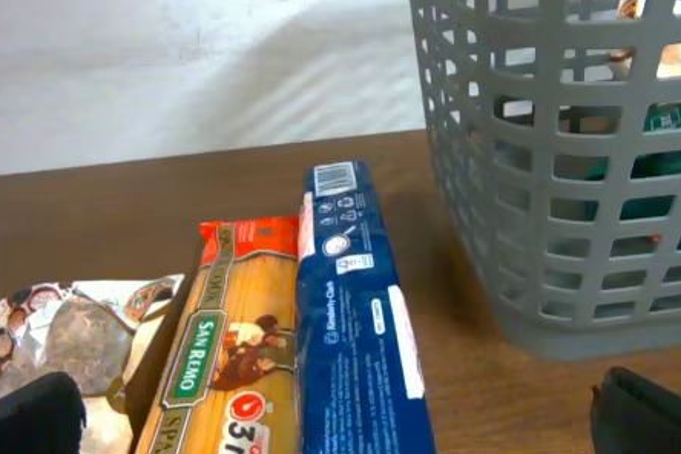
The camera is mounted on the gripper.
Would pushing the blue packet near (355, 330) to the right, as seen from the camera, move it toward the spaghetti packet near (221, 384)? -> no
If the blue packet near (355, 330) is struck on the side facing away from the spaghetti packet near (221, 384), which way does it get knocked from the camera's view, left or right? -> left
